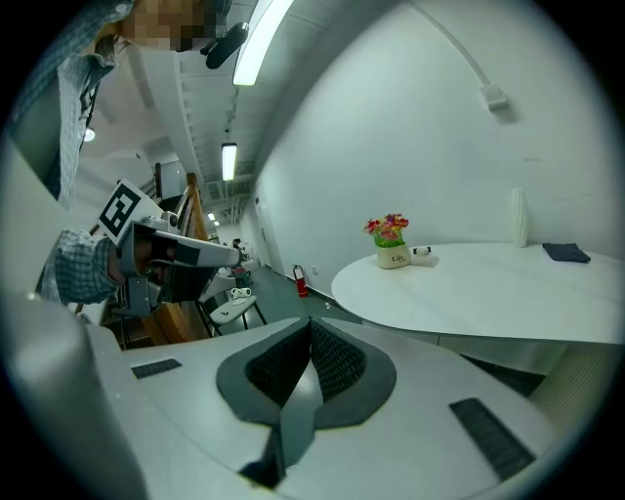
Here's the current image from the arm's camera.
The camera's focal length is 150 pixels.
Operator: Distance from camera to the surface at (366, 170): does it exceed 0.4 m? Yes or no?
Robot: Yes.
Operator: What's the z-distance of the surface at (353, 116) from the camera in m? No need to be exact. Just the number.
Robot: 0.8
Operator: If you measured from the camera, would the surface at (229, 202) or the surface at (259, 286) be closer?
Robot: surface at (259, 286)
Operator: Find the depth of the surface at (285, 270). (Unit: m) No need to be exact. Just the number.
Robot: 2.9
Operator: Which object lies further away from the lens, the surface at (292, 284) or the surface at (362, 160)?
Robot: surface at (292, 284)
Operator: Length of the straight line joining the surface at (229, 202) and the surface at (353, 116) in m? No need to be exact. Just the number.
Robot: 4.7
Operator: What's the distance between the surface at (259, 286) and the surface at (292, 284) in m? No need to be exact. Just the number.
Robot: 0.8
